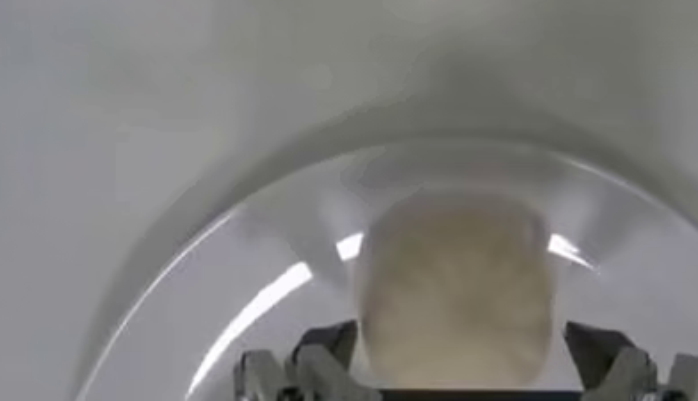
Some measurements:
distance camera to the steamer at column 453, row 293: 25 centimetres
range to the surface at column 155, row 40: 26 centimetres
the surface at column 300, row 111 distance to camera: 26 centimetres
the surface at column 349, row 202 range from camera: 24 centimetres
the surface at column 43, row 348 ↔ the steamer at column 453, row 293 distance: 17 centimetres
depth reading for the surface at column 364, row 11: 25 centimetres
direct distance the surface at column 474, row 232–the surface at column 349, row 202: 5 centimetres
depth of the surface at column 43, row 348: 26 centimetres
